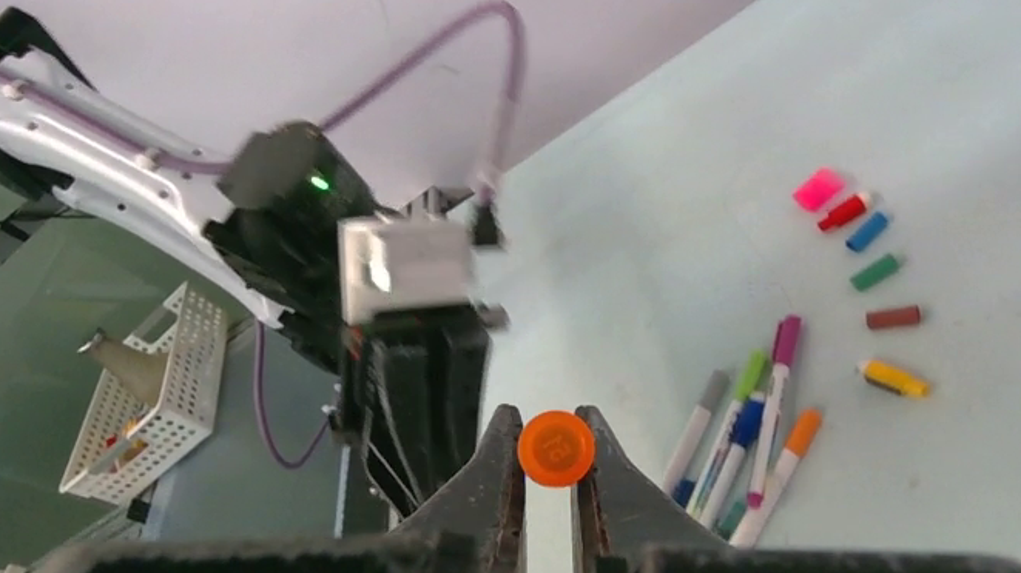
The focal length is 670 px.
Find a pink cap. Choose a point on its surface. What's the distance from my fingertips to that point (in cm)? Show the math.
Where the fingertips would meet: at (552, 416), depth ≈ 14.9 cm
Pink cap: at (825, 182), depth ≈ 50.0 cm
Ahead = object depth - fingertip depth = 50.0 - 14.9 = 35.1 cm
Right of the fingertips ≈ 20.4 cm
Down from the fingertips ≈ -13.4 cm
Distance = √(ahead² + right² + down²) = √(35.1² + 20.4² + (-13.4)²) = 42.8 cm
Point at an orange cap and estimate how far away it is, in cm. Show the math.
Position in the image: (557, 442)
Edges: (517, 449), (594, 449)
Size in the image = 594 - 517 = 77 px
Real size ≈ 1.3 cm
Distance = focal length × real size / size in the image = 670 × 1.3 / 77 = 11.3 cm
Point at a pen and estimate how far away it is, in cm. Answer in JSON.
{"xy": [788, 328], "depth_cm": 45.3}
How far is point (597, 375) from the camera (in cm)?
54.8
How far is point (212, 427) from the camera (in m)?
0.893
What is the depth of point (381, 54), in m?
0.767
